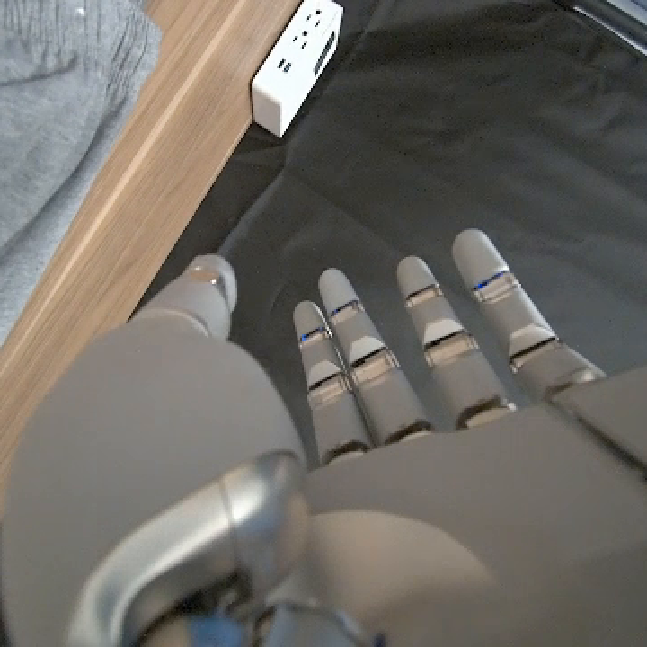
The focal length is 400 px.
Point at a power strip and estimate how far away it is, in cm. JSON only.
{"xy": [304, 47], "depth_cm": 48.6}
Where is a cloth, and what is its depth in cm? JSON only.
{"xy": [491, 119], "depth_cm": 54.3}
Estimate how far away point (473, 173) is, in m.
0.534
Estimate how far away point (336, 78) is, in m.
0.552
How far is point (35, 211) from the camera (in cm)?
20.3
